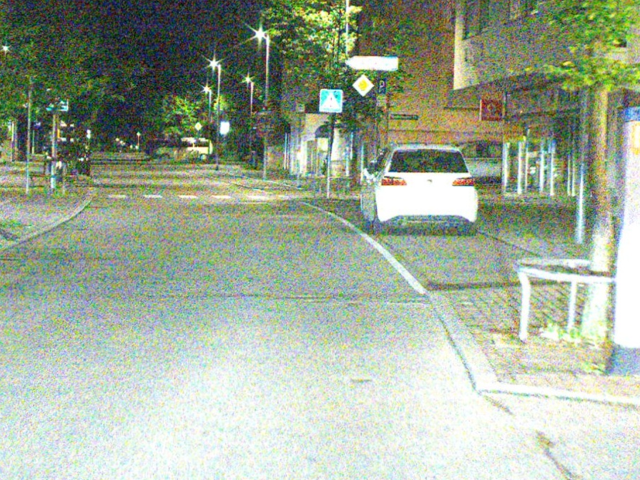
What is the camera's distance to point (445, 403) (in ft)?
49.2

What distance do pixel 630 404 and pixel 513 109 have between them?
54.7m

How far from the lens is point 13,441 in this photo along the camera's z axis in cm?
1300

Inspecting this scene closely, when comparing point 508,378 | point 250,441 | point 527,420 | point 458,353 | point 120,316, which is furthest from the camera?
point 120,316

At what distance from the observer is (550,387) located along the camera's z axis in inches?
614

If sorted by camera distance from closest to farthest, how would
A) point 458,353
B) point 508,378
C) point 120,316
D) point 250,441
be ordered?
point 250,441 < point 508,378 < point 458,353 < point 120,316

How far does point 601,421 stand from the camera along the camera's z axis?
14.1m

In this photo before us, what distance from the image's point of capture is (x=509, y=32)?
209 ft

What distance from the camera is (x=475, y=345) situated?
61.7 feet

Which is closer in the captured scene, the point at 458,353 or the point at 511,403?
the point at 511,403

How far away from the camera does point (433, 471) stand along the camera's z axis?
12.0m

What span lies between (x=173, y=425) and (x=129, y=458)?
1424mm

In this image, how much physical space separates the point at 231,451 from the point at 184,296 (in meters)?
12.4

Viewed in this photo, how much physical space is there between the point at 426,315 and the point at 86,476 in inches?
423

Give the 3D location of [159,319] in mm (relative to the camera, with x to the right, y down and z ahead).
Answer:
(-1429, 700, 21847)

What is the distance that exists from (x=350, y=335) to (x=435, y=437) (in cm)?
663

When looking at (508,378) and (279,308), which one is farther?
(279,308)

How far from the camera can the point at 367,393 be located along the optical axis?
15594 mm

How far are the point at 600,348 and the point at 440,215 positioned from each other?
2298 centimetres

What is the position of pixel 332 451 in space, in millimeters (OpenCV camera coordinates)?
(67, 1085, 12680)

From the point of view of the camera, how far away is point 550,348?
60.0ft

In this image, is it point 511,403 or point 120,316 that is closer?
point 511,403

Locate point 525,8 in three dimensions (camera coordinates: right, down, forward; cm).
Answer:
(514, -574, 6117)
